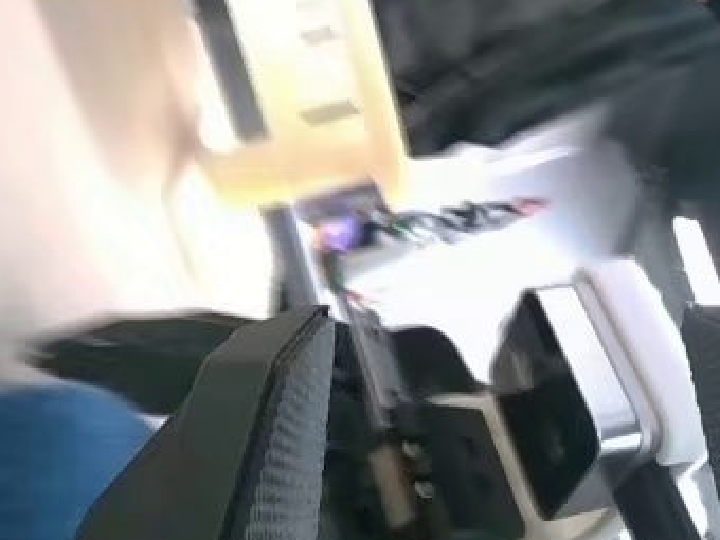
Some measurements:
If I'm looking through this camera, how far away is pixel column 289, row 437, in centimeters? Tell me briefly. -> Pixel column 289, row 437 sits 8.0 cm from the camera.
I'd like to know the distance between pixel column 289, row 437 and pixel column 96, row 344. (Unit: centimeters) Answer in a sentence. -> In the real scene, pixel column 289, row 437 and pixel column 96, row 344 are separated by 11.5 cm, point to point.
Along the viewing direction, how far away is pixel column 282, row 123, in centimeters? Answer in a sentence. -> Along the camera's viewing axis, pixel column 282, row 123 is 32.0 cm out.
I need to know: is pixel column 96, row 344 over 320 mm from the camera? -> no
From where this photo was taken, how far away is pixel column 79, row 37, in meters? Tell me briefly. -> Pixel column 79, row 37 sits 0.295 m from the camera.
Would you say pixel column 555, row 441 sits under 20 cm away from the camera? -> yes
